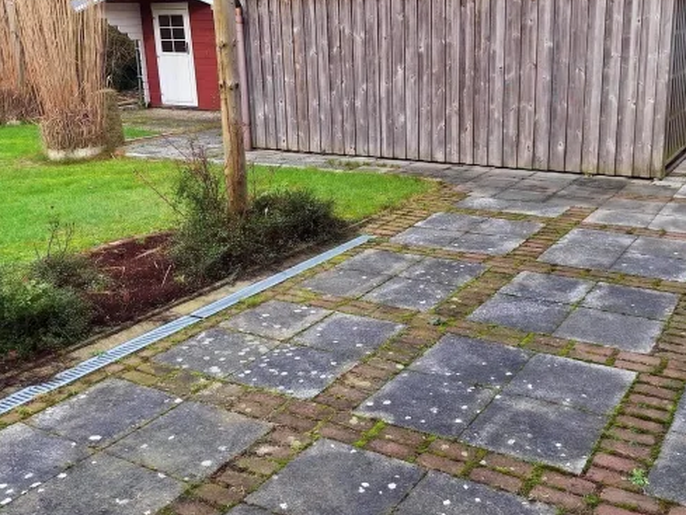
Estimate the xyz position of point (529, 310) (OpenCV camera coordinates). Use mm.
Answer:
(1096, 311, 4386)

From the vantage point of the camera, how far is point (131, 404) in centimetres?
349

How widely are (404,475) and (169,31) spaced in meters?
12.8

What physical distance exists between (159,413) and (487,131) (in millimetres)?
5906

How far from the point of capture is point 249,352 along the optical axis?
399 cm

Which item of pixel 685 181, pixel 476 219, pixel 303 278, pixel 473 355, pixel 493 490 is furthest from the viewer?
pixel 685 181

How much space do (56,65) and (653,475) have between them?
8507 millimetres

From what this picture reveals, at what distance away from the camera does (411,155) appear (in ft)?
29.3

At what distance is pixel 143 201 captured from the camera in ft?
23.9

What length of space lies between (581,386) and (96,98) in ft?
25.4

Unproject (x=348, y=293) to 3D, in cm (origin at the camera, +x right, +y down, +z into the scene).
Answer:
(4, 23, 478)

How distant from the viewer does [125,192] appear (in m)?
7.68

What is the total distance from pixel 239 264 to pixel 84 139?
5.14 metres

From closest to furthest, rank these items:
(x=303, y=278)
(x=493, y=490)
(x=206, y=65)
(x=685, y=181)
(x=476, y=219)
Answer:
(x=493, y=490)
(x=303, y=278)
(x=476, y=219)
(x=685, y=181)
(x=206, y=65)

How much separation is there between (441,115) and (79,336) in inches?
217

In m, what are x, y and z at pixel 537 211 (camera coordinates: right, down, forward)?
(1.74, -0.41, 6.60)

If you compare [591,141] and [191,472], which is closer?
[191,472]

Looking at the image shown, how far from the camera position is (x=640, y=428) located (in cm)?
308

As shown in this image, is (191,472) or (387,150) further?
(387,150)

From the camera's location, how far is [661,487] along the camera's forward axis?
2.68 metres

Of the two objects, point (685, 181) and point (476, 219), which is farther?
point (685, 181)

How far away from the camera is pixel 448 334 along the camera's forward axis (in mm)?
4107

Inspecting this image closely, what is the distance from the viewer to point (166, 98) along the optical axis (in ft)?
47.8
